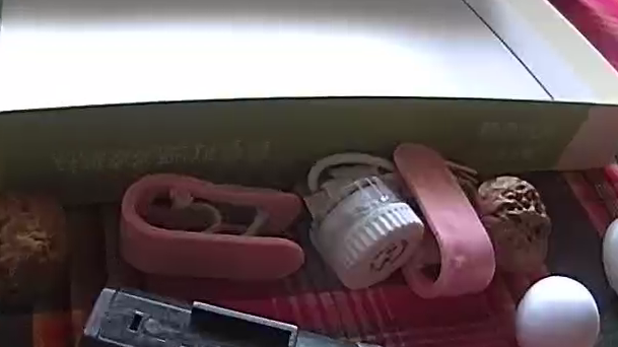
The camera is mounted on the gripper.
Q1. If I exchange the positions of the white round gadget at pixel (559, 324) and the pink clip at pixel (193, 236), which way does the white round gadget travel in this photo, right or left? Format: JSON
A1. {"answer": "left"}

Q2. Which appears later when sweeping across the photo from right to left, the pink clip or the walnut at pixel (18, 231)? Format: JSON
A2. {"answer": "the walnut"}

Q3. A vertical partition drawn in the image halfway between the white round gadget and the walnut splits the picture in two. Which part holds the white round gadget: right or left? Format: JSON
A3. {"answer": "right"}

